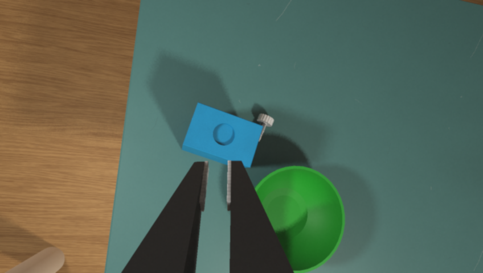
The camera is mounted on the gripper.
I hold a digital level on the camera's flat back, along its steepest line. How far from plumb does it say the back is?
77°.

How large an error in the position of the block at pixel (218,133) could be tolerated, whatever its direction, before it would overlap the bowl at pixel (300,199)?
2.3cm.

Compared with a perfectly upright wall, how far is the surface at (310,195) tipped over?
45°.

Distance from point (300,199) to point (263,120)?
10.6cm.

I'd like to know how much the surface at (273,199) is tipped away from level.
2°.

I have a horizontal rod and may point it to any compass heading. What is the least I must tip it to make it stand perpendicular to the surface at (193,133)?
90°.

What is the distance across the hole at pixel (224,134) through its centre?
2.1cm.

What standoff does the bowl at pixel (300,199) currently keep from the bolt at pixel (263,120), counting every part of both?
4.2cm.

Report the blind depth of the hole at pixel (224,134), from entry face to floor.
0.3cm.

